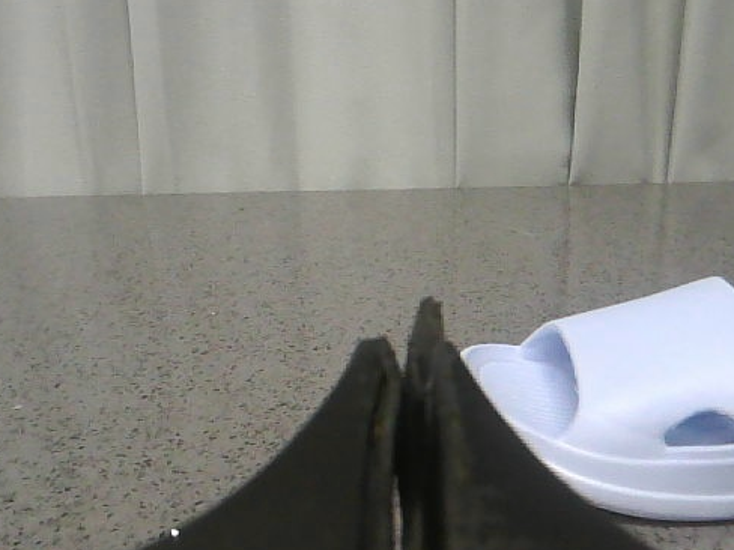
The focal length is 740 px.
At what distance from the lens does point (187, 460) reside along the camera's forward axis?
0.313 metres

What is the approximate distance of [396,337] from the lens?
0.417 metres

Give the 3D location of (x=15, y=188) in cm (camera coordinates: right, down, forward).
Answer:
(-34.8, -8.7, 75.8)

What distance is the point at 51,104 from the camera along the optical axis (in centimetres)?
72.5

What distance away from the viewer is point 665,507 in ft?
0.861

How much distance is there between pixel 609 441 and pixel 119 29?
0.610 meters

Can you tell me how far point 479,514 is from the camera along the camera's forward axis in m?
0.072

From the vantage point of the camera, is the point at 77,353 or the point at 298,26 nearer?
the point at 77,353

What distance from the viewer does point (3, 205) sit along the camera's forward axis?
74.1 cm

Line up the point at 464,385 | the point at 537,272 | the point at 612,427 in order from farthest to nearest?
the point at 537,272 > the point at 612,427 > the point at 464,385

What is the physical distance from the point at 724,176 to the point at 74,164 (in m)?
0.662

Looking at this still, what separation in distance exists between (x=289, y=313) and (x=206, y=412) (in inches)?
4.65

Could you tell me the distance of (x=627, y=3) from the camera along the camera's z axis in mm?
683

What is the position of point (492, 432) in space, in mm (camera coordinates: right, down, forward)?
(15, 19, 91)

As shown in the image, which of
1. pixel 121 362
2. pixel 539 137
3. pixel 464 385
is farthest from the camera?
pixel 539 137

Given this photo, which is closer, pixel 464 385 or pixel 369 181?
pixel 464 385

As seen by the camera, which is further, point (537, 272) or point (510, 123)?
point (510, 123)

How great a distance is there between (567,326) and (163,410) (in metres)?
0.188

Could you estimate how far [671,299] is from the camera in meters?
0.312

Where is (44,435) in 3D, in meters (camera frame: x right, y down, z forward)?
(-0.139, 0.069, 0.337)

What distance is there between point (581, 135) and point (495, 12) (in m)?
0.151

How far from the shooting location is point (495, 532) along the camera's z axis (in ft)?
0.226

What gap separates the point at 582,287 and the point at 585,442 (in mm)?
226
